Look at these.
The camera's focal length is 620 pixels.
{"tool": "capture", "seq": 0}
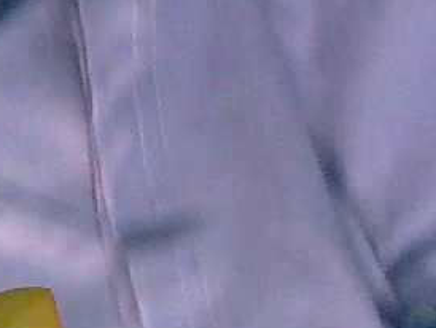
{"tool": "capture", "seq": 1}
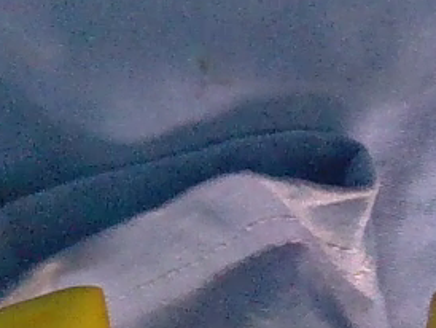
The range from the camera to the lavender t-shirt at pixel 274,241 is 11.8 centimeters.
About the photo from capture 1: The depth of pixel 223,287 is 11.7 centimeters.
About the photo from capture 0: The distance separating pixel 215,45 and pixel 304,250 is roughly 8.2 centimeters.
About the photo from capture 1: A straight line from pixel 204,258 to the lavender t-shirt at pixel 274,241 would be 1.4 centimeters long.
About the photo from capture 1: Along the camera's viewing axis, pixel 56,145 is 11.7 centimeters out.
